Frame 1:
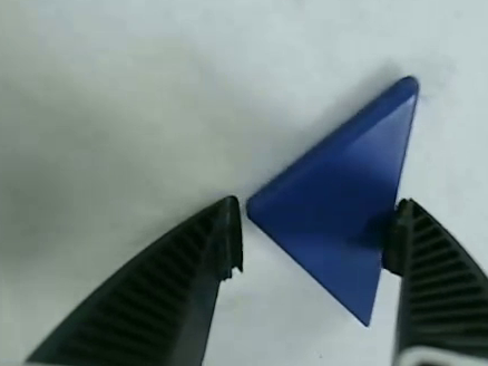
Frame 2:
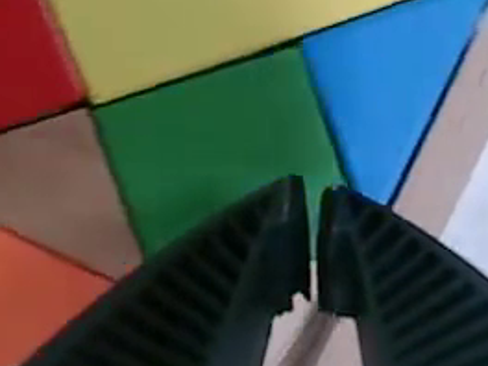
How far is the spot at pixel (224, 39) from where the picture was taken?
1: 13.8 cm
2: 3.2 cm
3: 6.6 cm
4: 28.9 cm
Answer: 1
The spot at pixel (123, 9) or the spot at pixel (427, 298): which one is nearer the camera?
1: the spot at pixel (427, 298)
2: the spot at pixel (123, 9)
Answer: 1
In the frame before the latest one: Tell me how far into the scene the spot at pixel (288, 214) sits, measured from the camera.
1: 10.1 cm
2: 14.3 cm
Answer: 2
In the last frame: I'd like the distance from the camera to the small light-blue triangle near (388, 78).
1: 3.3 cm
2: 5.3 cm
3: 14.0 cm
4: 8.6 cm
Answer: 3
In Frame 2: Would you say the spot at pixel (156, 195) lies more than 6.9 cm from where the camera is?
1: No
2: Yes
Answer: 2
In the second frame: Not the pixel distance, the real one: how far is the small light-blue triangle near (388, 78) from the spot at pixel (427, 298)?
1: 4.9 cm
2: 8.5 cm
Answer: 1
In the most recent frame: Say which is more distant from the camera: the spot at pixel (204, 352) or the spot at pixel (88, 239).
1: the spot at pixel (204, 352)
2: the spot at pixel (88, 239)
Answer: 2
